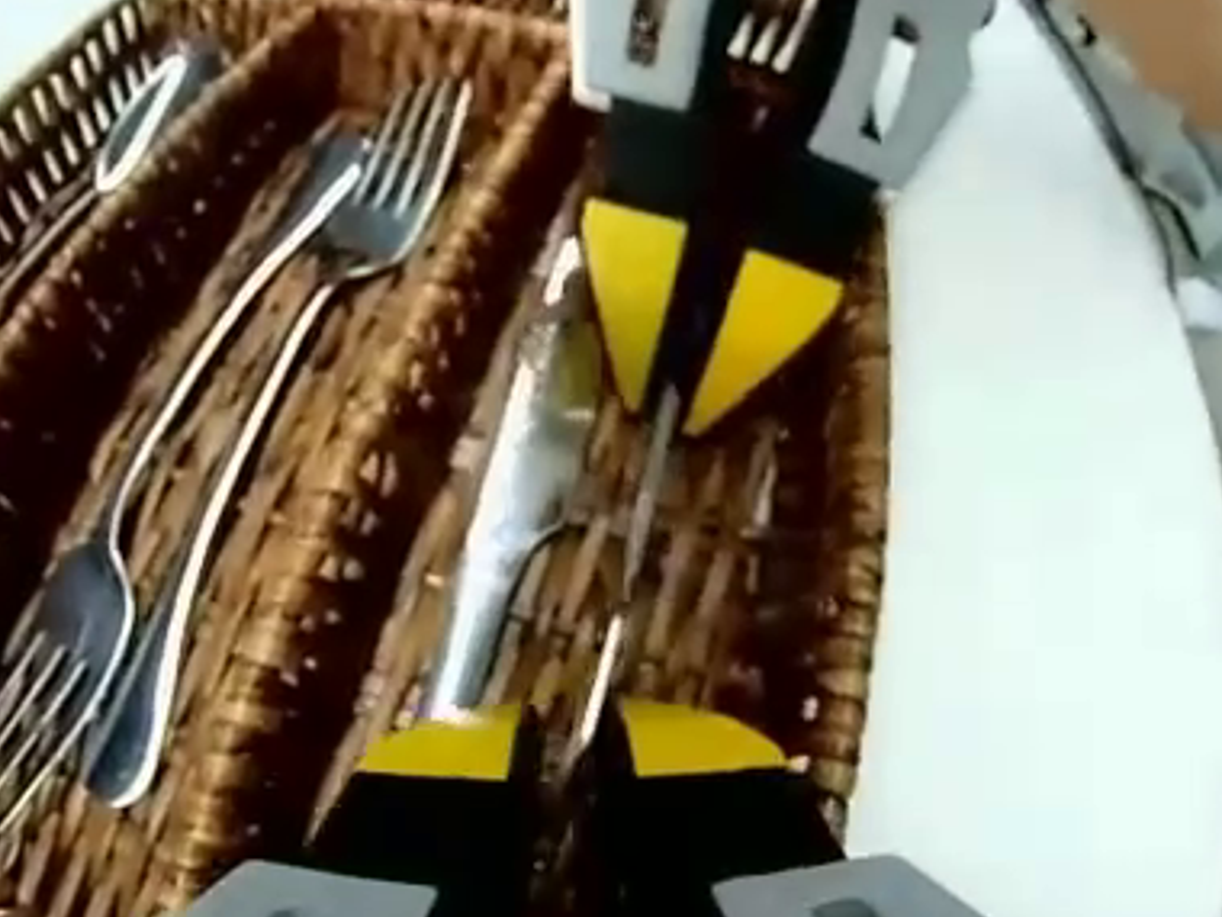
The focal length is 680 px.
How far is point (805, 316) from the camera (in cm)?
13.0
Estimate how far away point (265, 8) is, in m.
0.177
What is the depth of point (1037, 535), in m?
0.160
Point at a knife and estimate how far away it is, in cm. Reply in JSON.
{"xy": [557, 378], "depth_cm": 16.2}
